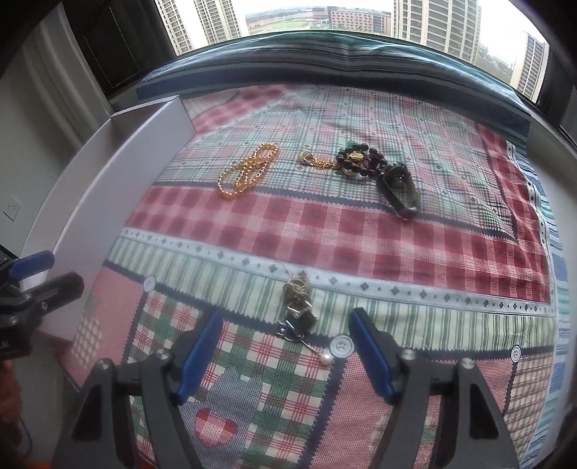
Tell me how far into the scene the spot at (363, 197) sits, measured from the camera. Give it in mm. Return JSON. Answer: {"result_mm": 257}
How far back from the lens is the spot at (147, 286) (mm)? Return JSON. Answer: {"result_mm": 247}
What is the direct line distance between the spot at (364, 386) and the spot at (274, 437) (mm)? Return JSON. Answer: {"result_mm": 99}
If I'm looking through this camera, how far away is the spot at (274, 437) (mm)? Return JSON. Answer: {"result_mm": 156}
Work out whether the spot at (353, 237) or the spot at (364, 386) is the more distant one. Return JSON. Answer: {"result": "spot at (353, 237)"}
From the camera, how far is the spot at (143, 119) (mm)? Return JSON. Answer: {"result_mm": 369}
